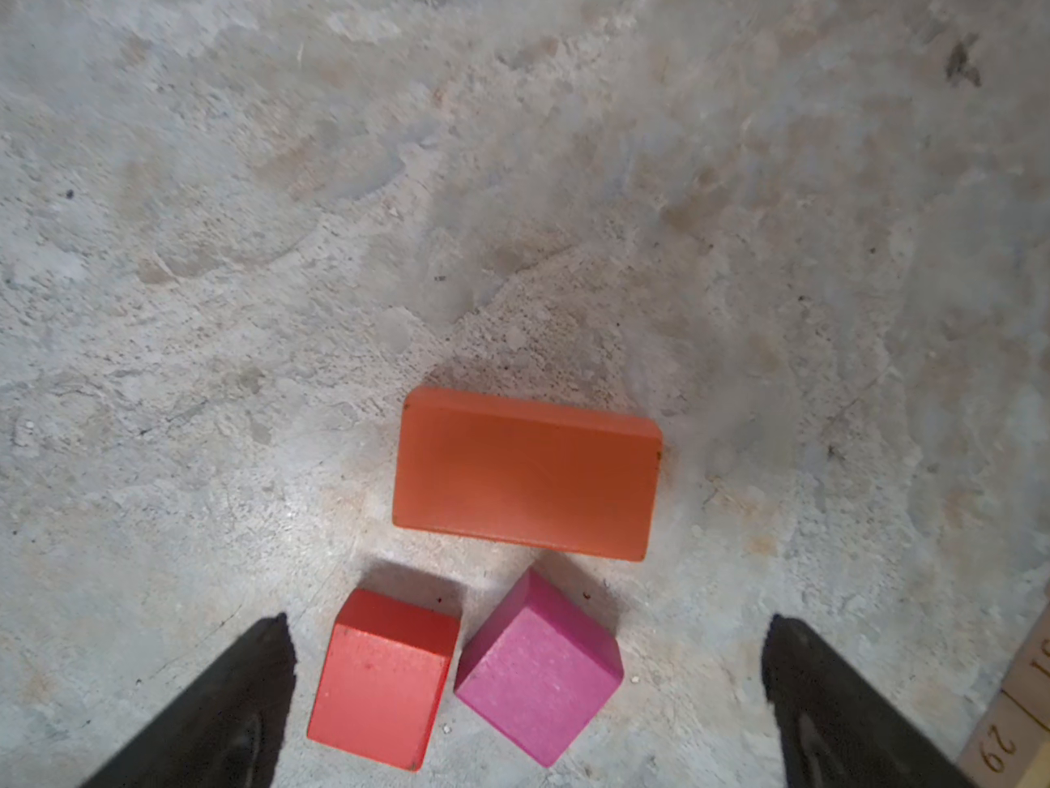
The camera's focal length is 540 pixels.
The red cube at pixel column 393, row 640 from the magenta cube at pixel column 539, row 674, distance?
1.4 inches
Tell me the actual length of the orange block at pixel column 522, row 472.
2.4 inches
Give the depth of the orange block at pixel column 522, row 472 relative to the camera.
5.0 inches
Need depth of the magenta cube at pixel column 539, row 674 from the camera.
5.2 inches
